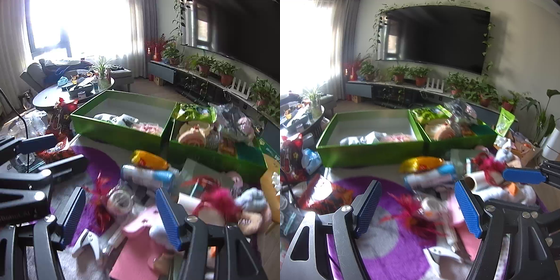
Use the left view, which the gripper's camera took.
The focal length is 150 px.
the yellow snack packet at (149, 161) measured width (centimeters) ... 3
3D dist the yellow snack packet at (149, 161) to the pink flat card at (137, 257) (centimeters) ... 18
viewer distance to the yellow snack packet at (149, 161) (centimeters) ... 28
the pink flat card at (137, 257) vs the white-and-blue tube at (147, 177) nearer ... pink flat card
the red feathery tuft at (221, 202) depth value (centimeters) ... 18
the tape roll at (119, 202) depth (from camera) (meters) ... 0.23
